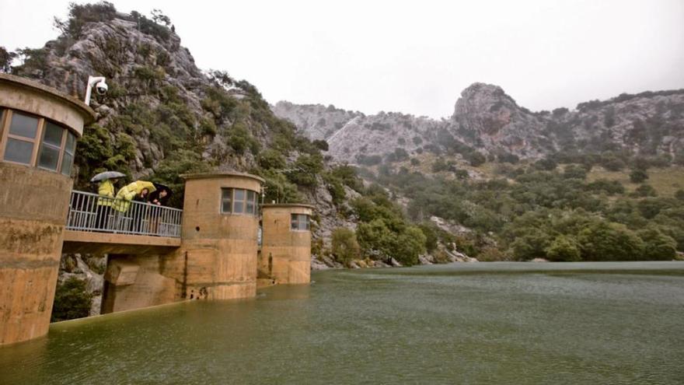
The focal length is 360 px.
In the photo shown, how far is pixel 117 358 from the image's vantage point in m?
6.65

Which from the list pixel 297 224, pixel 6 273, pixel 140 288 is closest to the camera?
pixel 6 273

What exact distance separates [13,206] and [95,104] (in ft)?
125

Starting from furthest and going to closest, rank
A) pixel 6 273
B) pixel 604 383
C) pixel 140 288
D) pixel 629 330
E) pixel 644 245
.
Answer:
1. pixel 644 245
2. pixel 140 288
3. pixel 629 330
4. pixel 6 273
5. pixel 604 383

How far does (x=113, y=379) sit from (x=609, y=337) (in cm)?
1099

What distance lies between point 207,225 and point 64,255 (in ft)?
46.1

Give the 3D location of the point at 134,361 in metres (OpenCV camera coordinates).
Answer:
(-3.80, 3.09, 6.52)

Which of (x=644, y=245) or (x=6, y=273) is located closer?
(x=6, y=273)

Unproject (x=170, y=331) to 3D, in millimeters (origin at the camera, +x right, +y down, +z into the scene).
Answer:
(-4278, 3472, 8875)

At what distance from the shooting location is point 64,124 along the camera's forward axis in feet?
25.9

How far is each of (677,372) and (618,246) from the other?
266 feet

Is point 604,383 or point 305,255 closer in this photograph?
point 604,383

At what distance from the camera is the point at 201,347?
7520 millimetres

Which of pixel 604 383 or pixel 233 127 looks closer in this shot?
pixel 604 383

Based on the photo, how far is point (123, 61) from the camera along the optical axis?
2044 inches

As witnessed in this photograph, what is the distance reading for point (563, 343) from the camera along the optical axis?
27.3ft

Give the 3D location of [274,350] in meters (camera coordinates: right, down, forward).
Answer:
(-1.39, 3.25, 7.33)

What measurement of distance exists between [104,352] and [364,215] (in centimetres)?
6185

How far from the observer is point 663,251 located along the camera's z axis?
6994 cm

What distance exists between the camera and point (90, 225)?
36.5 ft

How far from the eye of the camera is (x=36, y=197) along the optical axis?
287 inches

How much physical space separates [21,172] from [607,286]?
2881 centimetres

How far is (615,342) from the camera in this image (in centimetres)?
846
